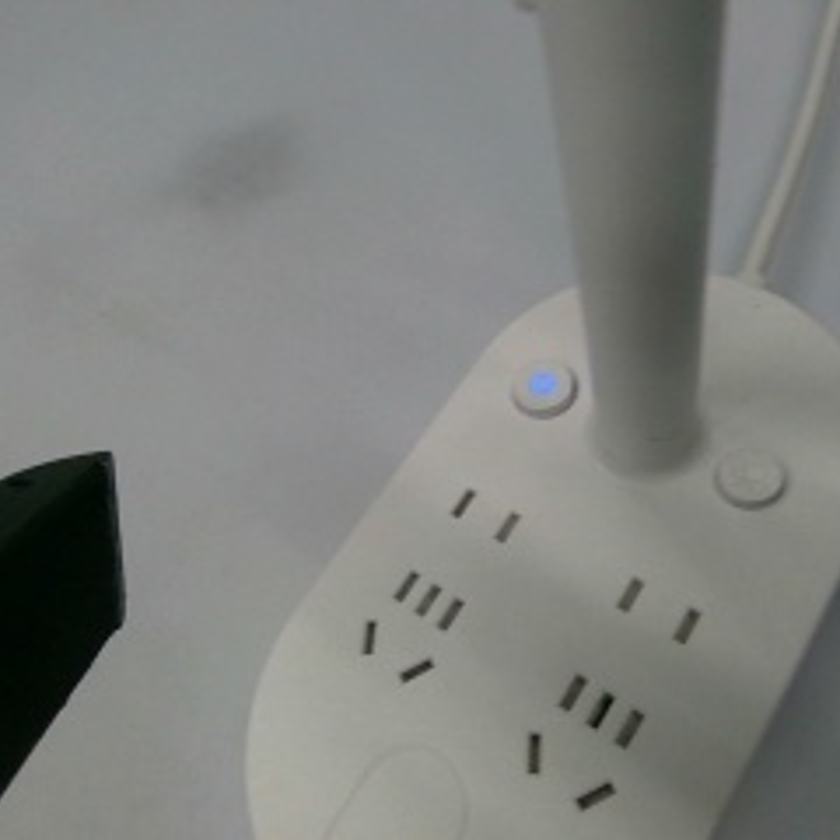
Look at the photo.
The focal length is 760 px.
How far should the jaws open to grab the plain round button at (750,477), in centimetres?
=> About 1.4 cm across.
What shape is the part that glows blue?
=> It is round.
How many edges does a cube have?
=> A cube has 12 edges.
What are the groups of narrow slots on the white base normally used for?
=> Plugging in electrical devices.
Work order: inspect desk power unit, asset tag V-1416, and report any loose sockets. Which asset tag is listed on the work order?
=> The asset tag listed is V-1416.
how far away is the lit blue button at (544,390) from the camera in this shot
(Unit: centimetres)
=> Close to 18.8 cm.
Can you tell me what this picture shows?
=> A white power strip with outlet slots, two buttons and an upright post sits on a pale surface, with part of a dark object at the left edge.
